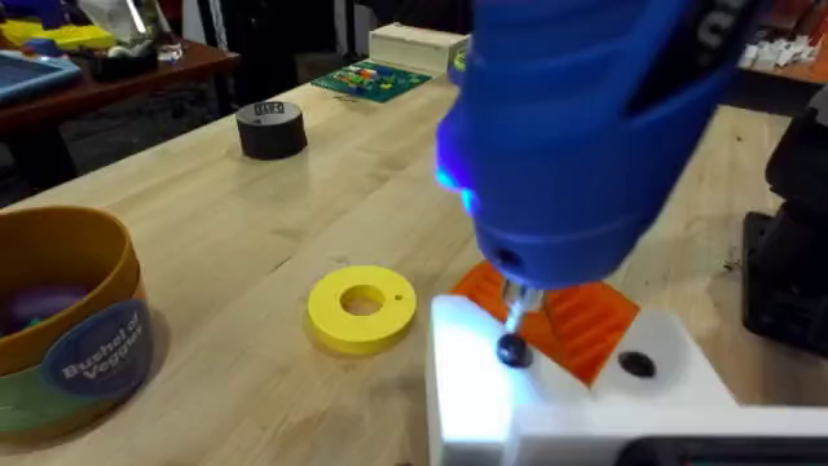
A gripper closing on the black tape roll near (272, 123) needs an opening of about 8cm.
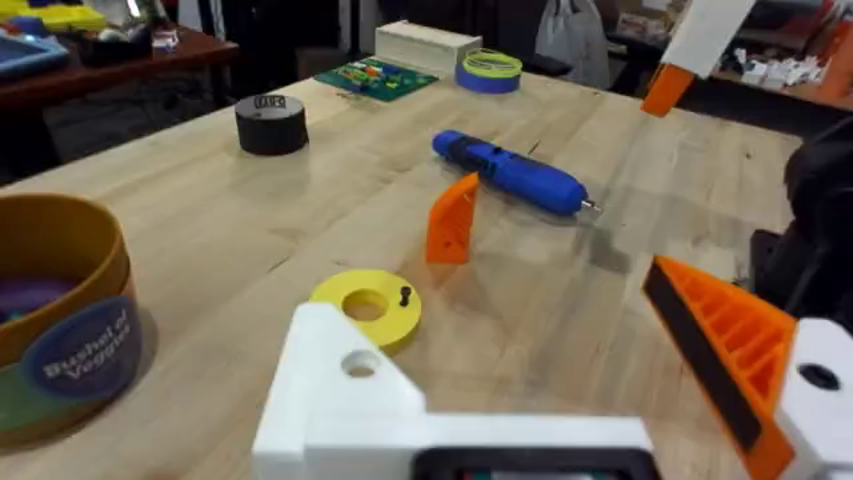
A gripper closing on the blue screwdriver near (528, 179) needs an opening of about 5cm.
